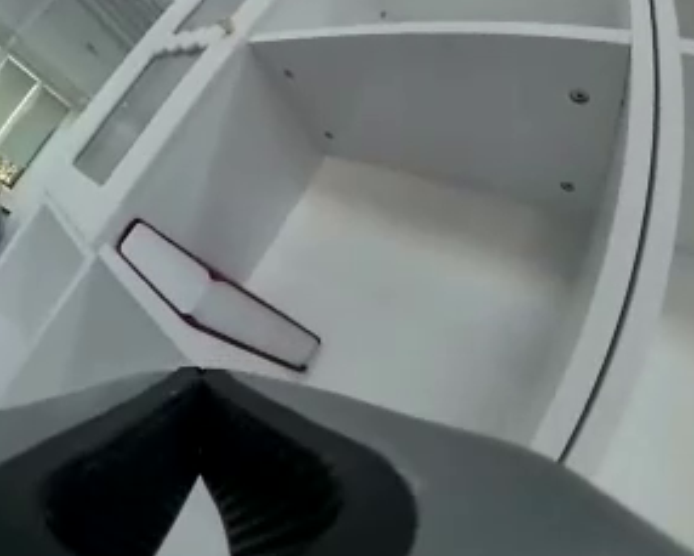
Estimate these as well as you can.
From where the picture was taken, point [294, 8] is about 41.2 centimetres away.
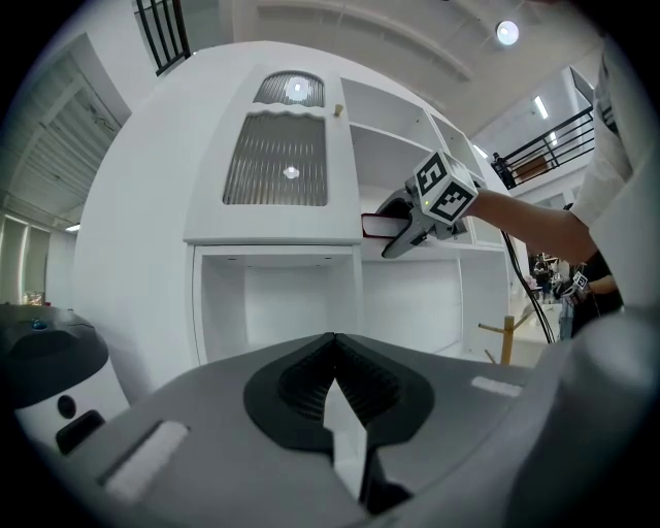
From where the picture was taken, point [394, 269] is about 56.6 centimetres away.
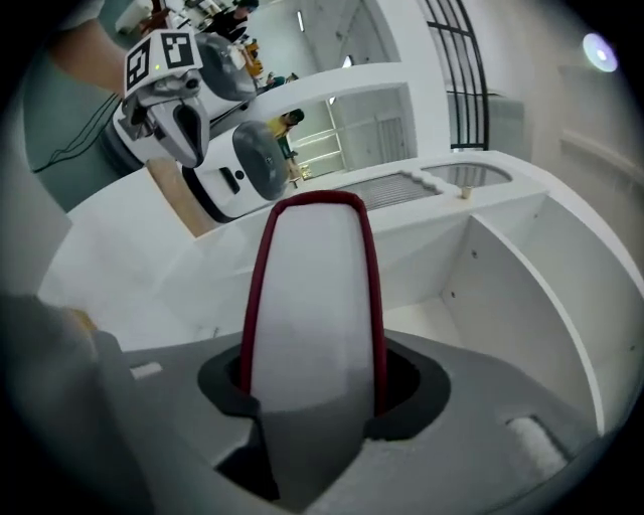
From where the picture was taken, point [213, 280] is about 26.3 centimetres away.
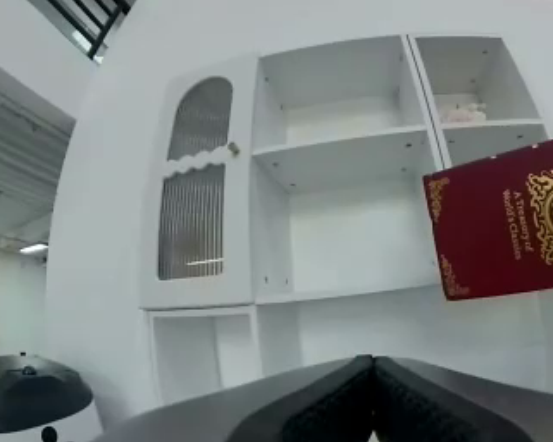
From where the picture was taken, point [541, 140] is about 36.8 centimetres away.
